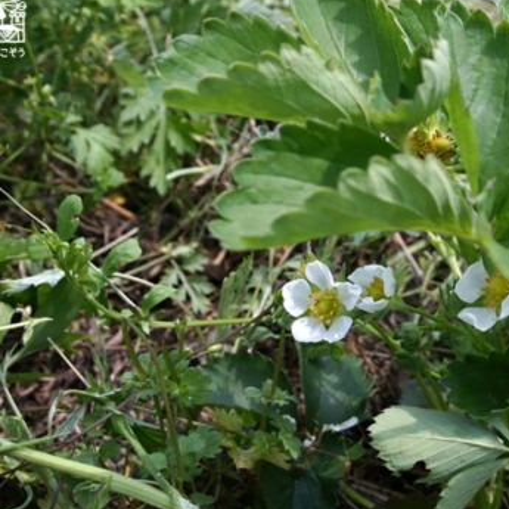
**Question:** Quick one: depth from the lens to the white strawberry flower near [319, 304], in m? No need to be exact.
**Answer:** 0.44 meters.

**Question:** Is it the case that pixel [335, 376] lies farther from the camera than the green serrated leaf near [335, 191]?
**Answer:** Yes.

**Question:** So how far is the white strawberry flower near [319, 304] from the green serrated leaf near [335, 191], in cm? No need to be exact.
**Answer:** 10 centimeters.

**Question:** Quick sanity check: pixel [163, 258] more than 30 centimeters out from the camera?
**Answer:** Yes.

